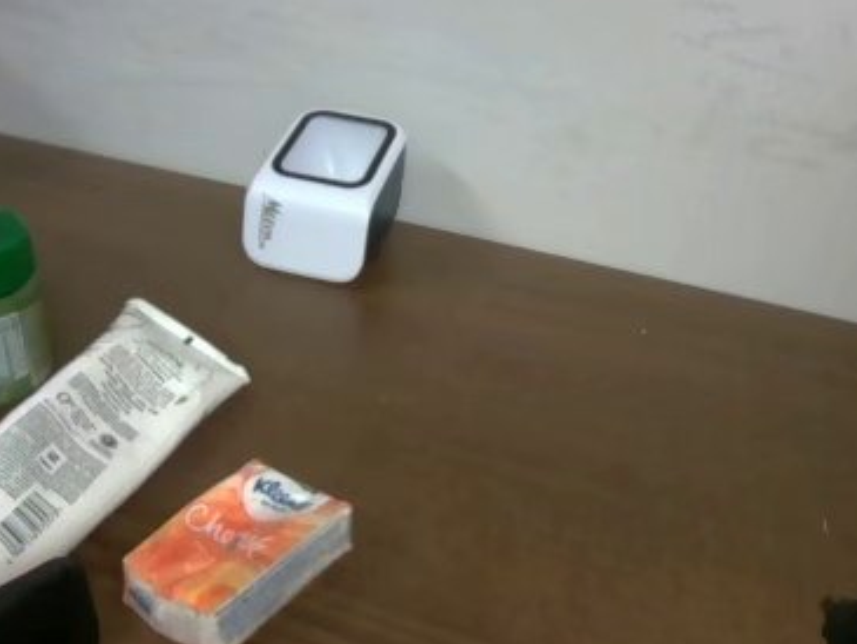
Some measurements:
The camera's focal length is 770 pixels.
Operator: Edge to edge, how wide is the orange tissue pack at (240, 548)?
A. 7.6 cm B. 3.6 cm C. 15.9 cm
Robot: A. 7.6 cm
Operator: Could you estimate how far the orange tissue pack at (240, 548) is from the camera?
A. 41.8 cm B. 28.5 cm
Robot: B. 28.5 cm
